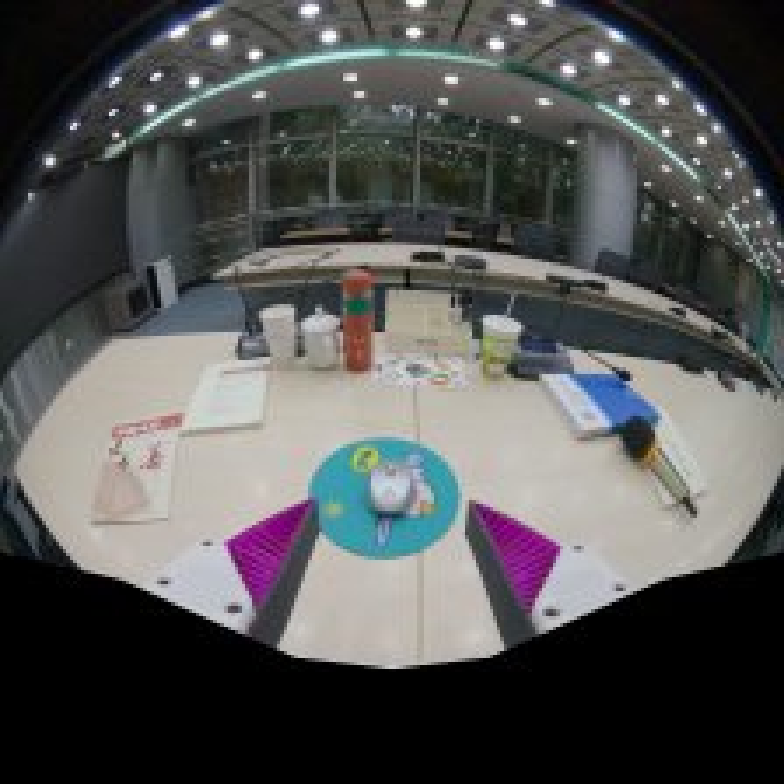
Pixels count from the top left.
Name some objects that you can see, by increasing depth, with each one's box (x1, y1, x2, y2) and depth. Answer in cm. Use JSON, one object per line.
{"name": "silver computer mouse", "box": [368, 462, 413, 514], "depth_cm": 40.6}
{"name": "round teal mouse pad", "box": [308, 438, 458, 560], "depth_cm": 43.9}
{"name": "blue book", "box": [539, 374, 658, 438], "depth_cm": 57.9}
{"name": "red thermos bottle", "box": [340, 270, 374, 371], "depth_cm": 59.5}
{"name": "white paper booklet", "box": [182, 360, 270, 430], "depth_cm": 60.1}
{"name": "white paper cup", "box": [483, 315, 522, 378], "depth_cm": 60.8}
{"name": "white paper cup", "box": [259, 304, 294, 371], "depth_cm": 62.3}
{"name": "white ceramic mug", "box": [301, 308, 340, 368], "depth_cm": 63.5}
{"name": "sticker sheet", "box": [374, 354, 466, 388], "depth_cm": 71.1}
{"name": "black microphone", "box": [234, 266, 270, 360], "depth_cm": 74.7}
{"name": "beige box", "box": [385, 290, 472, 357], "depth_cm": 77.8}

